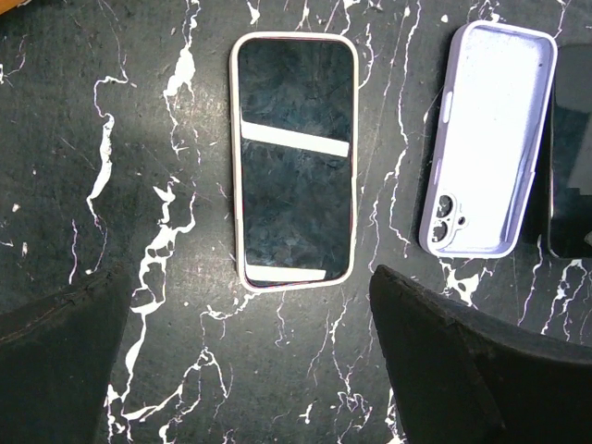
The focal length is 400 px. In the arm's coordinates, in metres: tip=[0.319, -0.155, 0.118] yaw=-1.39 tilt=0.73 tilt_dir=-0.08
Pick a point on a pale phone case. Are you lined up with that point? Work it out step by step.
Pale phone case: pixel (503, 55)
Where the gripper would land, going straight down: (215, 226)
Offset right in the image ~ 0.191 m
Offset up in the image ~ 0.108 m
Image right, in the arm's axes = (cos(yaw), sin(yaw)) = (cos(-1.39), sin(-1.39)) = (0.180, -0.984)
Image up, in the arm's axes = (-sin(yaw), cos(yaw)) = (0.984, 0.180)
Move = offset right * image right + offset up * image up = 0.191 * (0.180, -0.984) + 0.108 * (0.984, 0.180) = (0.141, -0.169) m
New position = tip + move = (0.319, -0.155) + (0.141, -0.169) = (0.460, -0.324) m
Distance to move = sqrt(0.141**2 + (-0.169)**2) = 0.220 m
Lined up (within 0.02 m)? 0.220 >= 0.02, so no
